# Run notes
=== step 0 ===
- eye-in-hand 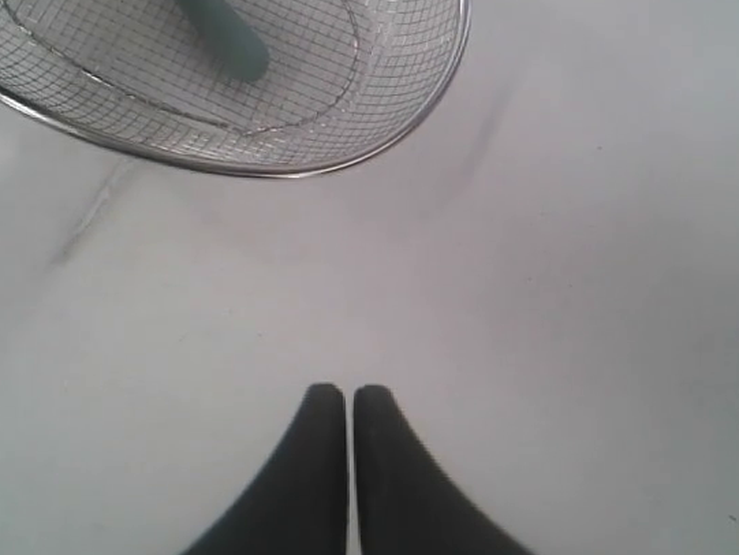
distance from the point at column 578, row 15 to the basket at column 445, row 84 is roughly 147 mm
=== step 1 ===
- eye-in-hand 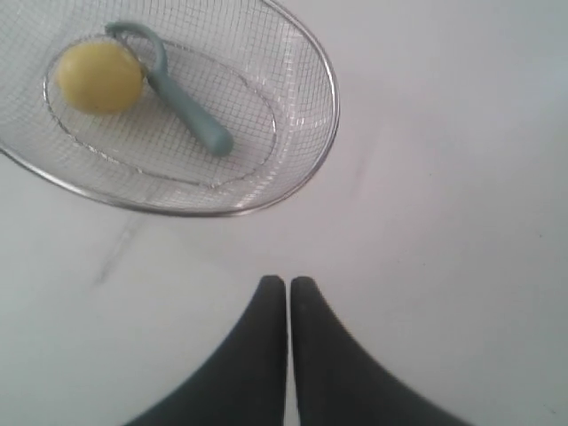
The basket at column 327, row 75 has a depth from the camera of 347 mm.
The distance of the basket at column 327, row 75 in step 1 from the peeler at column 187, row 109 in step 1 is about 126 mm.
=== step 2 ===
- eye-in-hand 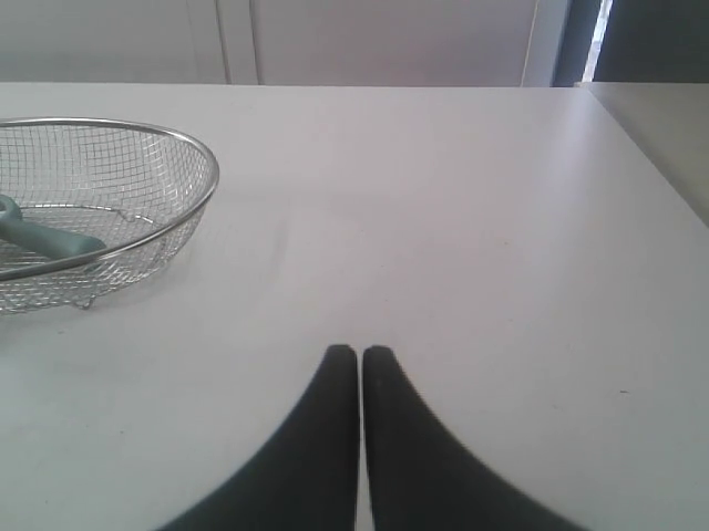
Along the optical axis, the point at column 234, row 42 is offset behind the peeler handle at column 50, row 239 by 597 mm.
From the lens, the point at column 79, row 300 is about 355 mm away.
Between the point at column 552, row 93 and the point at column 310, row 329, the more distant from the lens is the point at column 552, row 93.
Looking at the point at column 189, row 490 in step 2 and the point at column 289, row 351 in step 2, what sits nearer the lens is the point at column 189, row 490 in step 2.
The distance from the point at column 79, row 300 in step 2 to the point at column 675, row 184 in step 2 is 510 mm.
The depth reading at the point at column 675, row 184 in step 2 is 513 mm.
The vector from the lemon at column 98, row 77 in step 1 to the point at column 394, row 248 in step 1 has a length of 284 mm.
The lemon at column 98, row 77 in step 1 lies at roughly 347 mm from the camera.
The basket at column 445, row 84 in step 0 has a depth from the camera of 317 mm.
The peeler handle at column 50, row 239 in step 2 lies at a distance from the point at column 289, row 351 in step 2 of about 195 mm.
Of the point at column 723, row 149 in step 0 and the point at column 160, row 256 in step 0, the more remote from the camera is the point at column 723, row 149 in step 0.
